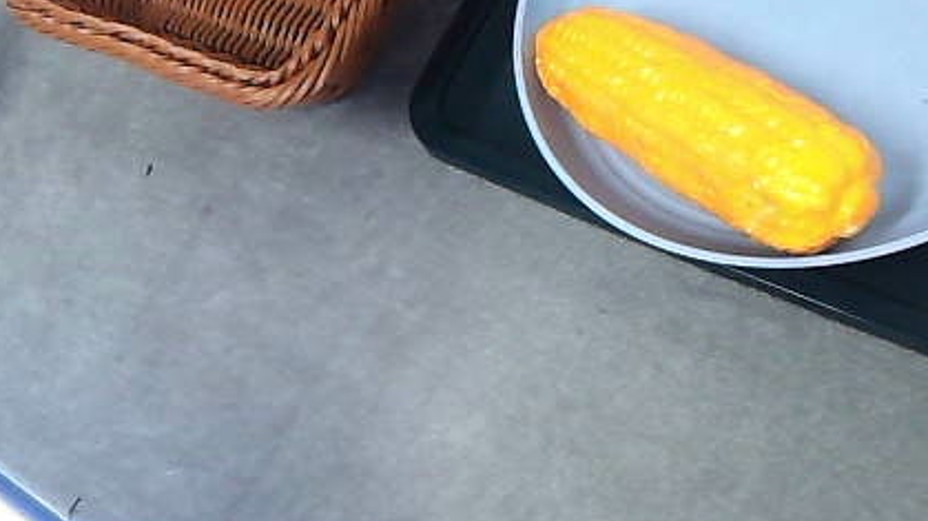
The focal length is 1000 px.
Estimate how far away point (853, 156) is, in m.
0.295
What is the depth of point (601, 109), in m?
0.341
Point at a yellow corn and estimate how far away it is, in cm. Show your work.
Location: (712, 125)
Endpoints: (545, 26), (870, 221)
Size in the image = √((870 - 545)² + (221 - 26)²) = 379 px
Real size ≈ 12.9 cm
Depth = focal length · real size / size in the image = 1000 · 12.9 / 379 = 34.0 cm
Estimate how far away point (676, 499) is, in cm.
32.6
